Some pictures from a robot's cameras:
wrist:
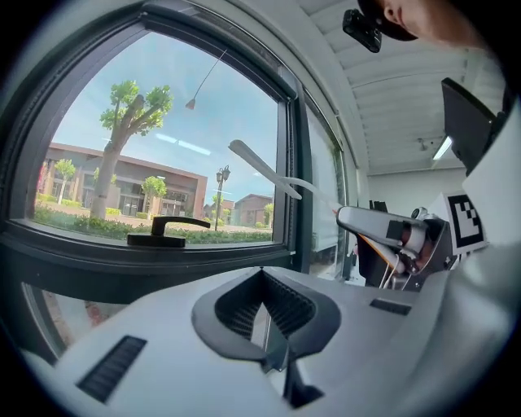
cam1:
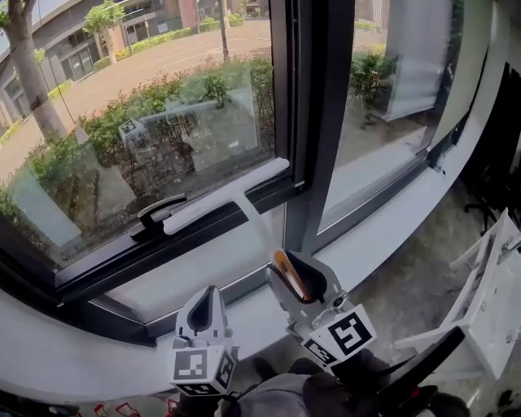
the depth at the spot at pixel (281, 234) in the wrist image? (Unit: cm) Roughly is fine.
46 centimetres, roughly.
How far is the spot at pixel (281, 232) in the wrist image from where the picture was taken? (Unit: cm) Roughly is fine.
Approximately 46 centimetres.
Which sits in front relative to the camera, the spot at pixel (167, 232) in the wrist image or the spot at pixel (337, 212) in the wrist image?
Closer: the spot at pixel (337, 212) in the wrist image
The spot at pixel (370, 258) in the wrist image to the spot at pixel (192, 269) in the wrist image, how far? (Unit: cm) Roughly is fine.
approx 31 centimetres
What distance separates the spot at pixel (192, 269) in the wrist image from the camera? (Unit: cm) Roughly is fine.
About 21 centimetres from the camera.
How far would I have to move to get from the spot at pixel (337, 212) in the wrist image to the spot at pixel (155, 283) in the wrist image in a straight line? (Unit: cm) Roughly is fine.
~32 centimetres
